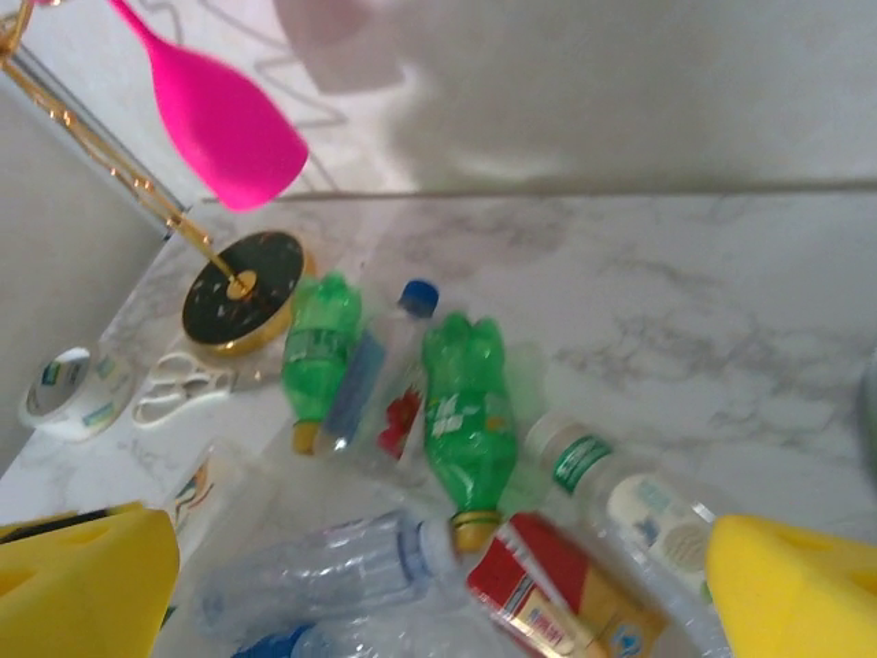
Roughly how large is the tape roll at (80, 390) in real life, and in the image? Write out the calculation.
Physical span ≈ 9.6 cm
Edge pixels: (55, 435), (104, 348)
Span in the image = √((104 - 55)² + (435 - 348)²) = 100 px
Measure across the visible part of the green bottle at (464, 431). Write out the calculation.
Physical span ≈ 5.7 cm
Edge pixels: (426, 437), (513, 425)
Span in the image = √((513 - 426)² + (437 - 425)²) = 88 px
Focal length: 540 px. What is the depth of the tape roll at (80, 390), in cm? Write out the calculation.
Distance from the camera = focal length × physical span / span in the image = 540 × 9.6 / 100 = 51.8 cm
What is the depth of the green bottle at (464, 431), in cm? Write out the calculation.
Distance from the camera = focal length × physical span / span in the image = 540 × 5.7 / 88 = 35.0 cm
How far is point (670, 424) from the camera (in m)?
0.353
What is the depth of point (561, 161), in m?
0.478
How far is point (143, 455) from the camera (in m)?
0.512
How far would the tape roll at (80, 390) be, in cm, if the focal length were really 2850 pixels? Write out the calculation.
Distance from the camera = focal length × physical span / span in the image = 2850 × 9.6 / 100 = 273.6 cm
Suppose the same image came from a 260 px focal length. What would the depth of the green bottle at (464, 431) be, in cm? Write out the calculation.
Distance from the camera = focal length × physical span / span in the image = 260 × 5.7 / 88 = 16.8 cm
